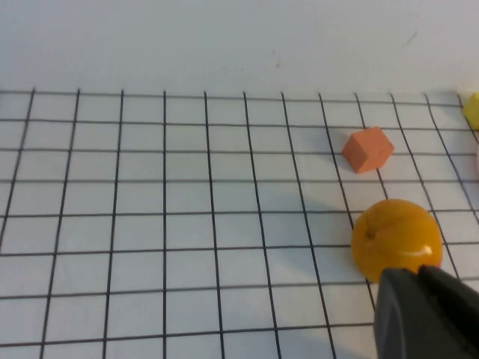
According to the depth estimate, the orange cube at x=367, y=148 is 52.6 centimeters from the camera.
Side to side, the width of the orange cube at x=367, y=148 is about 5.4 centimeters.
